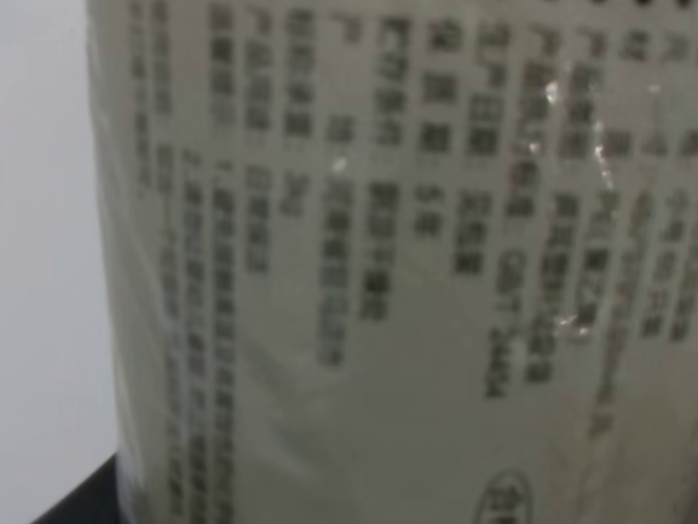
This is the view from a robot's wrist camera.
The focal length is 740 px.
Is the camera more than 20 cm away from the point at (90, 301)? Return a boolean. True
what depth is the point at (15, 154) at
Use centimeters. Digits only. 44.6
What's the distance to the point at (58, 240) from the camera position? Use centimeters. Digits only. 42.4
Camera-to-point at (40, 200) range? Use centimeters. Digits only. 43.4
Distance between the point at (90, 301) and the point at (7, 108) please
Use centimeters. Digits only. 13.6
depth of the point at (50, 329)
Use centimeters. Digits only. 40.7
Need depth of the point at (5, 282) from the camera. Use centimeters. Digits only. 41.9
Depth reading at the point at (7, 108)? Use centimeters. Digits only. 45.1
